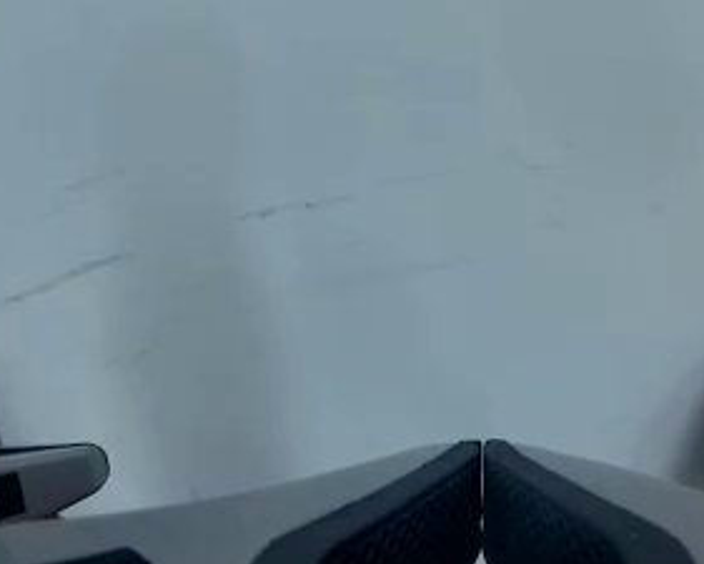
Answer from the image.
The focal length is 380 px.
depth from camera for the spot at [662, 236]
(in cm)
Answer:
37.9
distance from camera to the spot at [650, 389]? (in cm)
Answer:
41.8
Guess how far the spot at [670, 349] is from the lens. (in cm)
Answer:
40.3
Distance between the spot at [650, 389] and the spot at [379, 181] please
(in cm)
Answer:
47.8
